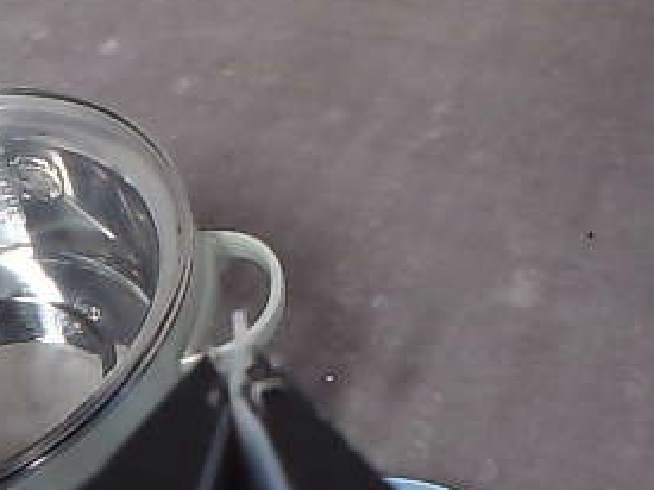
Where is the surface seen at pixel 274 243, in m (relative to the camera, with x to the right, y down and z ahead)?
(-0.030, -0.001, 0.616)

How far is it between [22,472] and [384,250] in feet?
0.93

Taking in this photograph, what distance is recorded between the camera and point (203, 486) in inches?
3.90

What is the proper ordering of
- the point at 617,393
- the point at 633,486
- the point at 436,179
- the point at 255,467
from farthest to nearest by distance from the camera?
the point at 436,179 → the point at 617,393 → the point at 633,486 → the point at 255,467

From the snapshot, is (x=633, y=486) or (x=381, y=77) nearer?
(x=633, y=486)

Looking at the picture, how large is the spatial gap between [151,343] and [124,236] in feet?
0.37

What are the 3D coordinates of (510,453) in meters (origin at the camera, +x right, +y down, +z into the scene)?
(0.084, 0.095, 0.512)

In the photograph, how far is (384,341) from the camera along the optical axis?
0.56 meters

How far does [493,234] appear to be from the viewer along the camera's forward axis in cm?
60.5

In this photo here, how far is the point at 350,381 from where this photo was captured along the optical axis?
546 mm

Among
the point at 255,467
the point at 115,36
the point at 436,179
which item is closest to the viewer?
the point at 255,467

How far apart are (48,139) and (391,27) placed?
32.1 cm

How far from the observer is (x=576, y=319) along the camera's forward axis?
0.56m

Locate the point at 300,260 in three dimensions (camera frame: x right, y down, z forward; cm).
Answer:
(-1.5, 0.9, 60.6)

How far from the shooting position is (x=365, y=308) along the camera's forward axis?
0.58 m

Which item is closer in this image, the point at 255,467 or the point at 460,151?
the point at 255,467

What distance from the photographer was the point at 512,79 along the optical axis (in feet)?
2.28

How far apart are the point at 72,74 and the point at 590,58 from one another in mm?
354

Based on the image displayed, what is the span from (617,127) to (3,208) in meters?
0.36

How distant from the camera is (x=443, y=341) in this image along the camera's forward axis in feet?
1.83

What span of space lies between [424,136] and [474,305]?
0.450 feet

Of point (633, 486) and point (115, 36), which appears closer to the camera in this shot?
point (633, 486)

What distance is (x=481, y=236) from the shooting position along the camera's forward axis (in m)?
0.61
